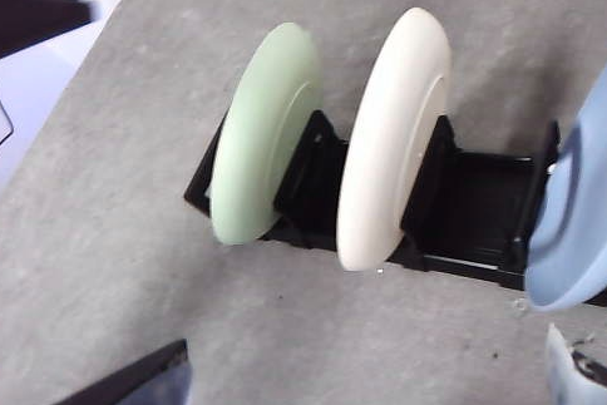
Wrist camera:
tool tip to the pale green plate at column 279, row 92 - 13.2 inches
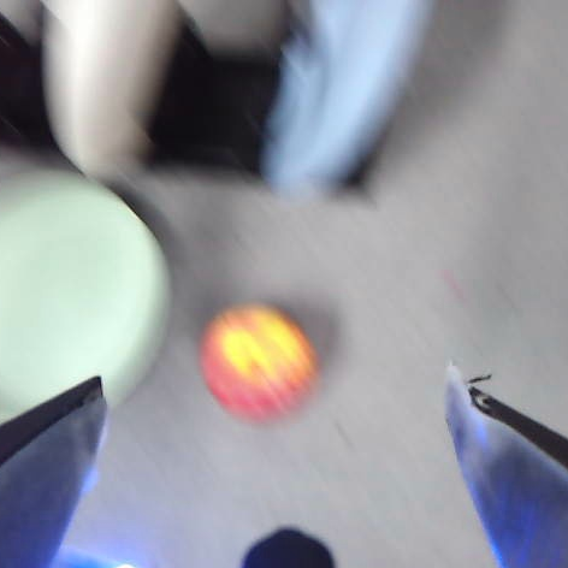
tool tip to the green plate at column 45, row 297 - 14.7 inches
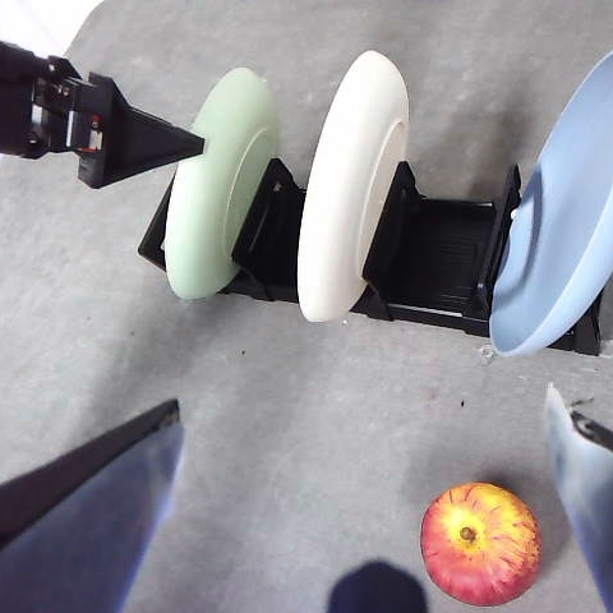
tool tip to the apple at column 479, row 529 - 9.8 inches
